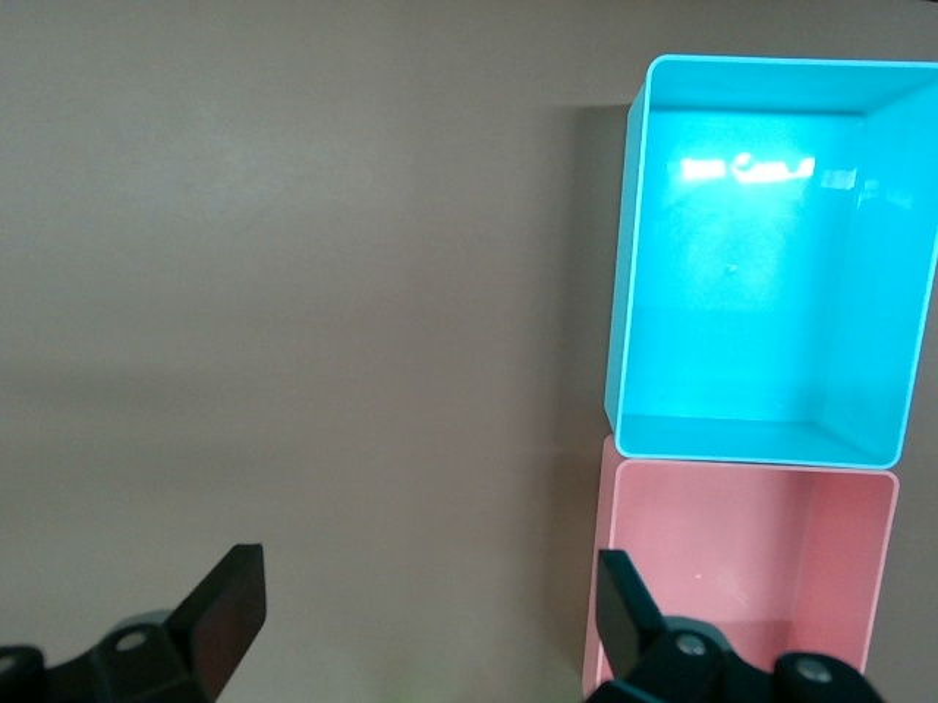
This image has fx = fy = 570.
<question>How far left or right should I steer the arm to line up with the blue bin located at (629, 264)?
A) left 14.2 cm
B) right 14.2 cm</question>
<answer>B</answer>
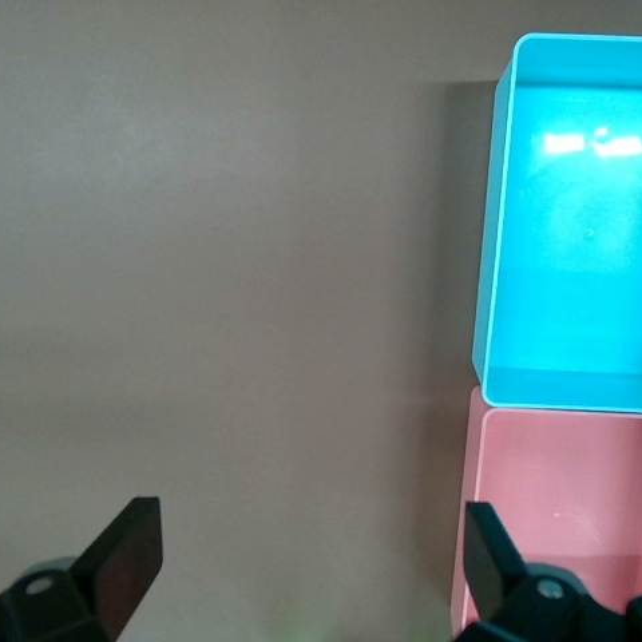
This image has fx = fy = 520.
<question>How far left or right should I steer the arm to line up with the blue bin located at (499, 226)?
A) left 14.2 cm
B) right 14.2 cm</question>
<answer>B</answer>
